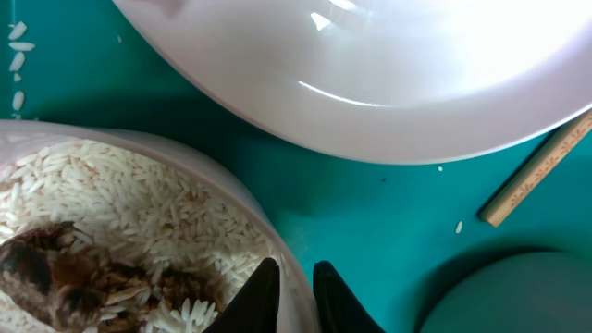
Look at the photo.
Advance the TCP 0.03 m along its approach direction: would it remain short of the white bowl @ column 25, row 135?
No.

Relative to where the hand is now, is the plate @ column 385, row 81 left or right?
Right.

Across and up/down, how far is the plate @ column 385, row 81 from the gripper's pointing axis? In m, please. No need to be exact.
0.03 m to the right, then 0.05 m up.

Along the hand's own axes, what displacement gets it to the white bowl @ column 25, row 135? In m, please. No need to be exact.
0.08 m to the left, then 0.04 m up, then 0.01 m forward.

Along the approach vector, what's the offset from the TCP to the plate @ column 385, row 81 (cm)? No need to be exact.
3 cm.

